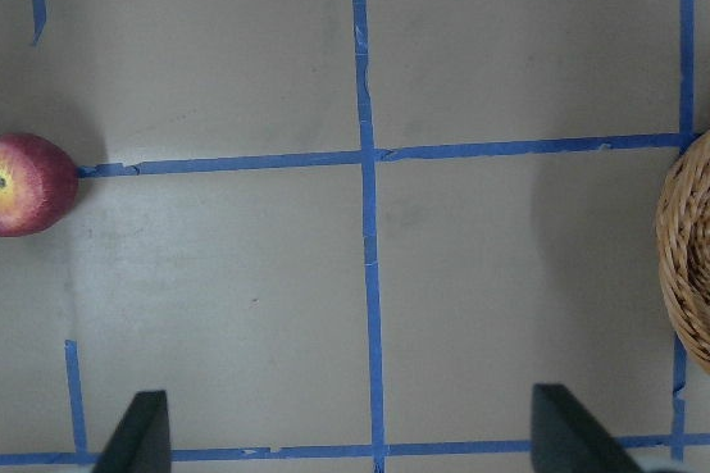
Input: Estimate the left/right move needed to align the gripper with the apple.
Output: 21 cm left.
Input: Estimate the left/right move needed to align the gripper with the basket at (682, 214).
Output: 23 cm right.
